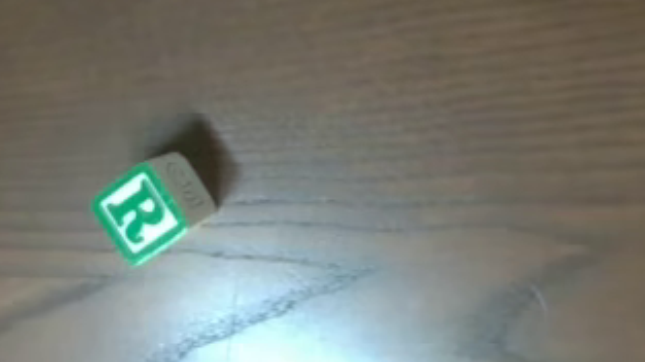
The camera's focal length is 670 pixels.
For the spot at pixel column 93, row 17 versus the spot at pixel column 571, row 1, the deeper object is the spot at pixel column 93, row 17.
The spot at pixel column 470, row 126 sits 0.244 metres from the camera.
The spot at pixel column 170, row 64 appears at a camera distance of 0.264 metres.
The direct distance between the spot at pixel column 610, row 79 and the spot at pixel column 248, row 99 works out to 0.133 metres.
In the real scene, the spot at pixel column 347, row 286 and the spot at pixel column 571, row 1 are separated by 0.134 metres, point to point.
